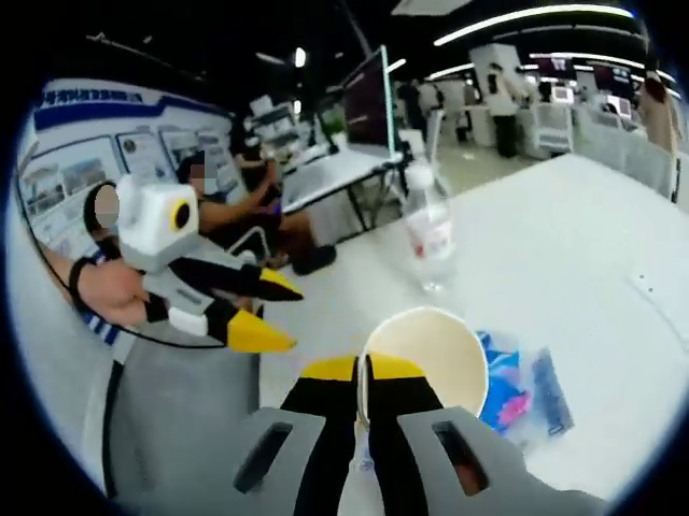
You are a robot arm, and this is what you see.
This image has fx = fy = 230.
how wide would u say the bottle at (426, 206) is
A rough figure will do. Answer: 5 centimeters
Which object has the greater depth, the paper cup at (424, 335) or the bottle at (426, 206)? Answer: the bottle
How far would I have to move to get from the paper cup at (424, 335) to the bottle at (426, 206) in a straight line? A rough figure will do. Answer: 17 centimeters
